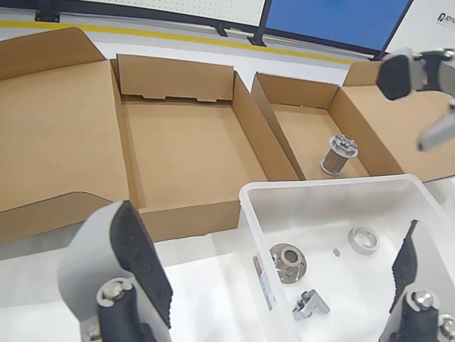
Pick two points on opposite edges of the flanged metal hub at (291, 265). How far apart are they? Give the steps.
Physical size ≈ 5.4 cm
Endpoints: (283, 243), (297, 281)
Size in the image = √((297 - 283)² + (281 - 243)²) = 40 px
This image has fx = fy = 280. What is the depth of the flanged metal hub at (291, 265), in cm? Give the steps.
Depth = focal length × physical size / size in the image = 280 × 5.4 / 40 = 37.8 cm
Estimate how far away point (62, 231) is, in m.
0.331
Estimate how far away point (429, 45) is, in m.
2.480
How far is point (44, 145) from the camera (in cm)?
33.9
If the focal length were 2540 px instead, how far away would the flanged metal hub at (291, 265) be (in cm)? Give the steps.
Depth = focal length × physical size / size in the image = 2540 × 5.4 / 40 = 342.9 cm
